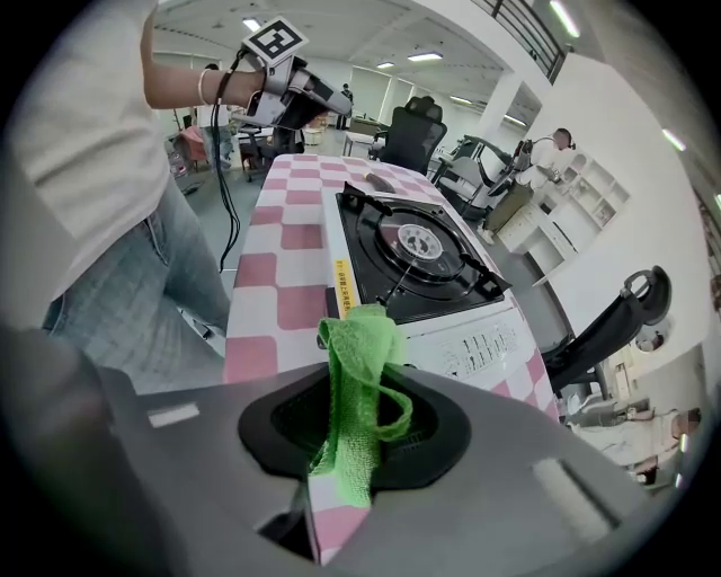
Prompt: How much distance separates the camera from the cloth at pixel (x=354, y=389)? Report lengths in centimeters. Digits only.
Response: 8.0

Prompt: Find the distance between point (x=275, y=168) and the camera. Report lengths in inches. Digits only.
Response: 16.4

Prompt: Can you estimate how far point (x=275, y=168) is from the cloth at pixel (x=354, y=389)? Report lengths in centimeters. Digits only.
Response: 57.6

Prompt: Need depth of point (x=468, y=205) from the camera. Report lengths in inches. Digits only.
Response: 74.6

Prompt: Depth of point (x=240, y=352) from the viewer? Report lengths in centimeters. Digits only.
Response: 17.0

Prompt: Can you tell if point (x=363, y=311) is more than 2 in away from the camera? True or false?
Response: true

